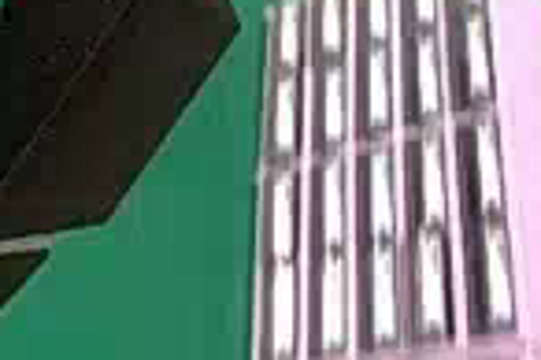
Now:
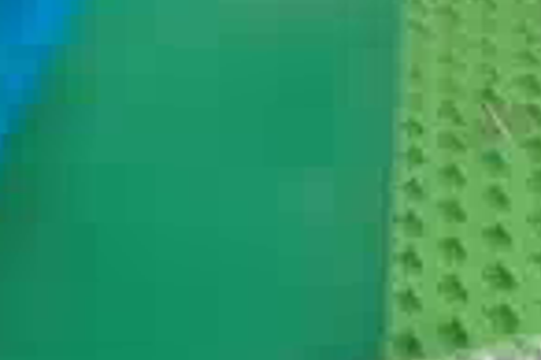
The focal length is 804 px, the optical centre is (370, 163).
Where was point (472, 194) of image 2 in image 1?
out of view
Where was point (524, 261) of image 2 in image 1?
out of view
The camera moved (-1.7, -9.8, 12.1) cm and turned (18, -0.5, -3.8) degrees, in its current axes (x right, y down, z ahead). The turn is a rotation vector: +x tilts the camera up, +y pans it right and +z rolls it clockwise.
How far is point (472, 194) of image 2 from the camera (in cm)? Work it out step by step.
Same point in image 1: out of view, so can't triangulate
Depth by eye ~ 85.8 cm
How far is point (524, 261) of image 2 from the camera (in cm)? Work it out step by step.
Same point in image 1: out of view, so can't triangulate
Depth by eye ~ 76.7 cm
